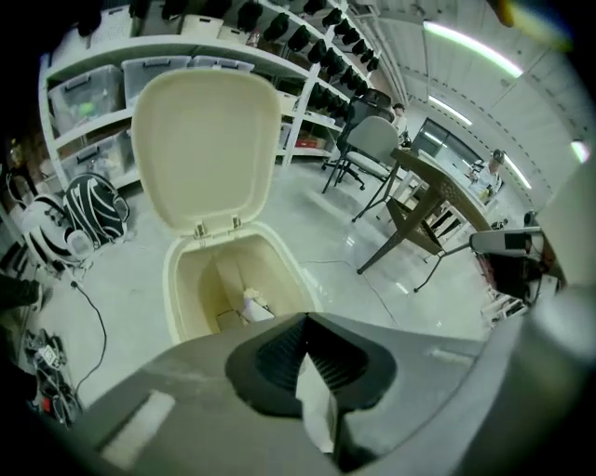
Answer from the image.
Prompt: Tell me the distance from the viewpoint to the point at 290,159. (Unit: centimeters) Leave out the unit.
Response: 154.3

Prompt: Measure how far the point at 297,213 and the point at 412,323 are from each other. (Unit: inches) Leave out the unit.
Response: 42.3

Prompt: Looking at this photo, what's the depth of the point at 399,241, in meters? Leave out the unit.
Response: 0.657

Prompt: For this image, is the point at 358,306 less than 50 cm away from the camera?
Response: No

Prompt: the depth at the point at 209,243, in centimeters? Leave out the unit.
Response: 23.3

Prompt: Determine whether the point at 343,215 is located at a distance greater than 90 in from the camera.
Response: No

